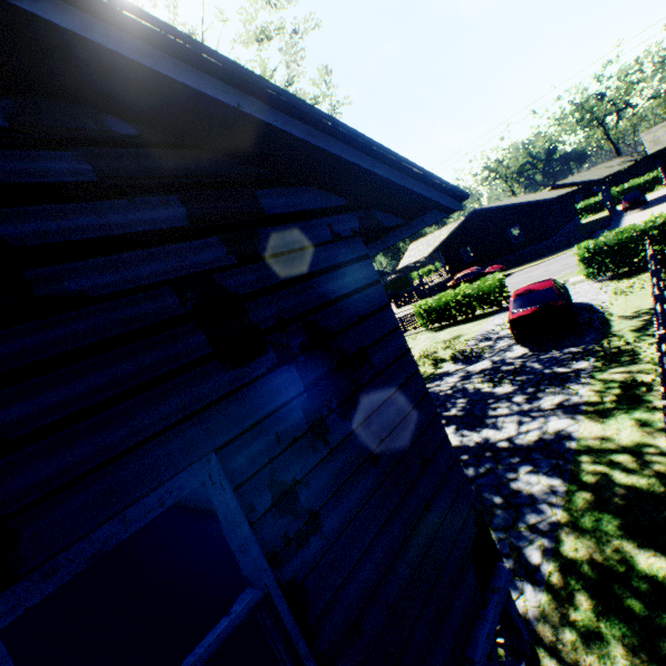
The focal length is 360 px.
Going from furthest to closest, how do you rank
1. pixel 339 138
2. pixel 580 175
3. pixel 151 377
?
pixel 580 175, pixel 339 138, pixel 151 377

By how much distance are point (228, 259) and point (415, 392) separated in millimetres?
2034

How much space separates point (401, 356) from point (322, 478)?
54.0 inches

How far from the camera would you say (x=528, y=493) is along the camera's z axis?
574cm

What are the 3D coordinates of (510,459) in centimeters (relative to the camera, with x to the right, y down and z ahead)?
(331, 235, 676)

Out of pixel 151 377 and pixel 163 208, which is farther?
pixel 163 208

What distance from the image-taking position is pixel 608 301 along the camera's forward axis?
12.8m

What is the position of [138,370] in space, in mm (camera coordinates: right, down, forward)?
(-960, 185, 1759)

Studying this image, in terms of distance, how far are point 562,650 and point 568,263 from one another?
24.8m

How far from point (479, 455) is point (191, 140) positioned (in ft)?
24.1

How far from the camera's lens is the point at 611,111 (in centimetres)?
6380

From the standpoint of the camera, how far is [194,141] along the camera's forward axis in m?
2.27

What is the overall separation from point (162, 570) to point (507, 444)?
267 inches

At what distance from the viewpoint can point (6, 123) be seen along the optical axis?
5.32 feet

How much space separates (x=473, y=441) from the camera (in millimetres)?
7892

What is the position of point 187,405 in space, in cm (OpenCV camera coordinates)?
(-76, 38, 188)

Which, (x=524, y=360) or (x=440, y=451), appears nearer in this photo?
(x=440, y=451)

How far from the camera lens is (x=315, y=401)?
2.47 meters

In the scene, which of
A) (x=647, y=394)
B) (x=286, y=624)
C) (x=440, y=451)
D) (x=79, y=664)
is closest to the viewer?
(x=286, y=624)

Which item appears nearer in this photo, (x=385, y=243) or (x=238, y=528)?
(x=238, y=528)

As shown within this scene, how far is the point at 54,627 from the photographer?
19.8 ft

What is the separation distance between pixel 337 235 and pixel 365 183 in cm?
53

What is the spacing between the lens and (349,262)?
3114mm
